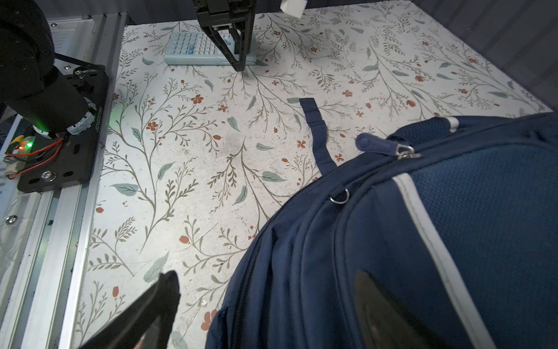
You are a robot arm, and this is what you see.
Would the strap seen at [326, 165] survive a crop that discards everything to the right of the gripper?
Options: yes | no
no
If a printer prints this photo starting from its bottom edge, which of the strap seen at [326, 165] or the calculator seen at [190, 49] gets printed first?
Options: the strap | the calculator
the strap
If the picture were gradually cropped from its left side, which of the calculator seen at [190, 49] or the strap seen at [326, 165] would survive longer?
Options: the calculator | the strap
the strap
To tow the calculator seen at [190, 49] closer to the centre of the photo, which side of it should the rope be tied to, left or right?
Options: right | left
right
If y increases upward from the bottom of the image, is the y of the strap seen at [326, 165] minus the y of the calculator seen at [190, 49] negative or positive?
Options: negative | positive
negative
